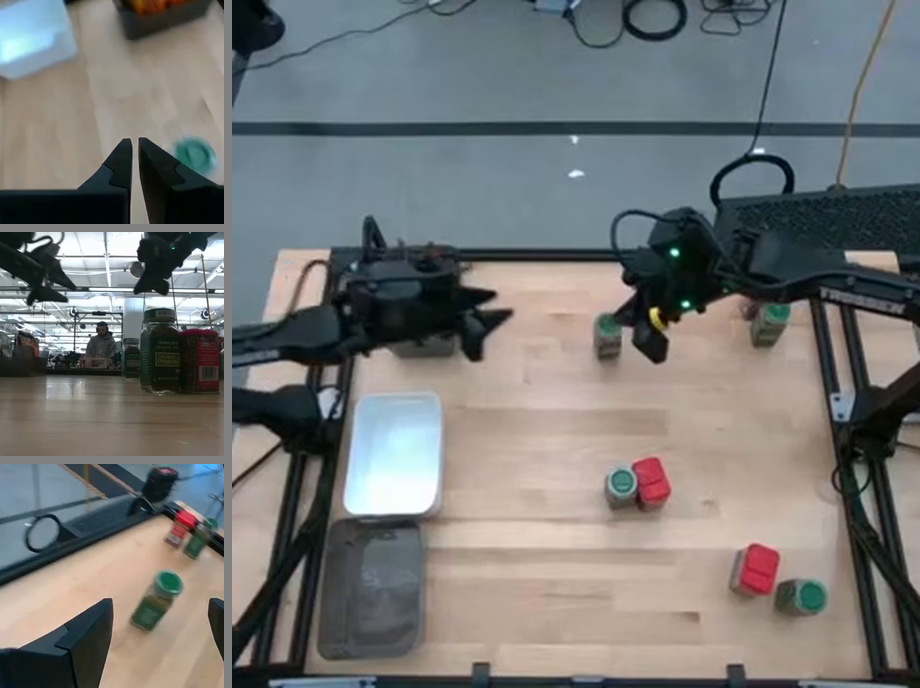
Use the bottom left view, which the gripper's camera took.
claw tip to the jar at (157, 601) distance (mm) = 189
